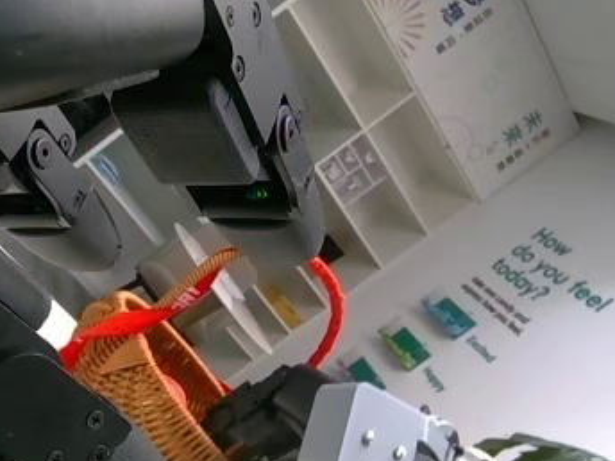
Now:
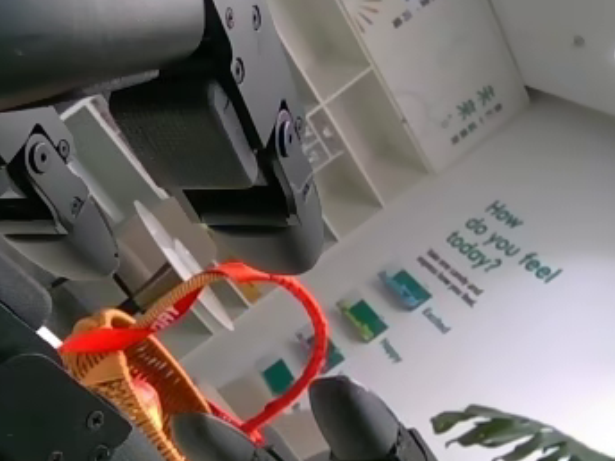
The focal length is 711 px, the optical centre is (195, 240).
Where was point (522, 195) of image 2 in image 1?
[572, 221]
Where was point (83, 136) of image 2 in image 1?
[126, 163]
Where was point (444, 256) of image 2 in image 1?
[489, 283]
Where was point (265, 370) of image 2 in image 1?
hidden
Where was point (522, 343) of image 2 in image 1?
[572, 374]
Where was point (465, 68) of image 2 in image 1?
[511, 94]
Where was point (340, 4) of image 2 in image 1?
[382, 30]
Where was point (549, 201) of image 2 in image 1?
[599, 228]
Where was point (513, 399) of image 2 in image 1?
[563, 431]
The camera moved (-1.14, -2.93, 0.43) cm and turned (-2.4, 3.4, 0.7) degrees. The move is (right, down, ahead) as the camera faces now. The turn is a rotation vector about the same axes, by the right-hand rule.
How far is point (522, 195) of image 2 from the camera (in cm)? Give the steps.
In image 1: (572, 221)
Lens distortion: small
Corrected for the turn = (572, 221) rotated by (2.4, -3.4, -0.7) degrees = (520, 188)
Disparity in y = 188 - 195 = -7 px, too small to triangulate
Depth ≈ 366.9 cm
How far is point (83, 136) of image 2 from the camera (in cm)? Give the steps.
In image 1: (126, 163)
Lens distortion: small
Corrected for the turn = (126, 163) rotated by (2.4, -3.4, -0.7) degrees = (81, 133)
Disparity in y = 133 - 136 = -3 px, too small to triangulate
Depth ≈ 405.2 cm
